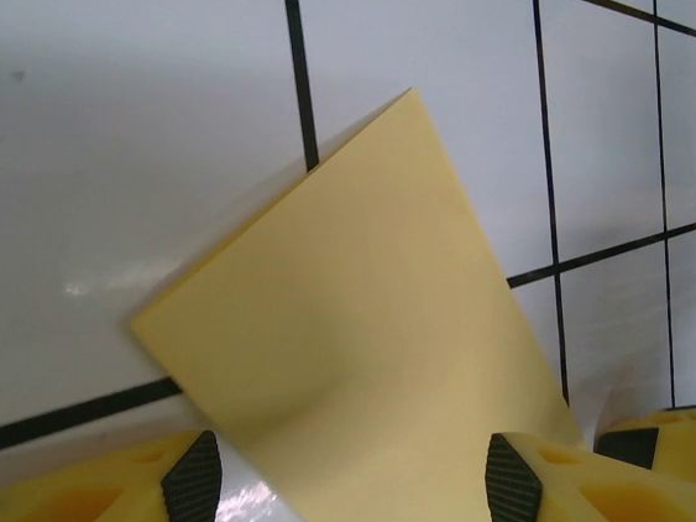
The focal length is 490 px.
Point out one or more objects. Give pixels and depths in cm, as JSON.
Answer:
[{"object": "paper", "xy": [361, 335], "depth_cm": 12.2}]

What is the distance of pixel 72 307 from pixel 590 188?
18.2 centimetres

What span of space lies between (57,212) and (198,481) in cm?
5.2

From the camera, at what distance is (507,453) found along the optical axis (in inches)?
3.23

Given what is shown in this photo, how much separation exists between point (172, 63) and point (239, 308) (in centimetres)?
5.0

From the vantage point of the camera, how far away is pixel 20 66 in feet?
0.260

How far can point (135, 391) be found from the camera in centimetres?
8.9

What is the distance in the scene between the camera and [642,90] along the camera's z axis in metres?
0.219

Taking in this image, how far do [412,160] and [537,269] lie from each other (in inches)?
2.65

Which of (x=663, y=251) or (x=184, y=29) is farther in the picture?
(x=663, y=251)

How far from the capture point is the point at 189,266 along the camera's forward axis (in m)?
0.096

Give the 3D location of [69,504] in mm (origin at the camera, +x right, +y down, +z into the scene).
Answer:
(-40, 35, 69)

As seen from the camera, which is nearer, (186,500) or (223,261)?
(186,500)

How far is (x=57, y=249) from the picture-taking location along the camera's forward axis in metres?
0.082

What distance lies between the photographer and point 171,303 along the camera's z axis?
3.68 inches

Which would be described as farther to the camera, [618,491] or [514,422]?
[514,422]

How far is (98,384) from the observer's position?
0.281ft

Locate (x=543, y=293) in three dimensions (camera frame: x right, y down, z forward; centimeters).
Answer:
(6.9, 1.2, 17.1)
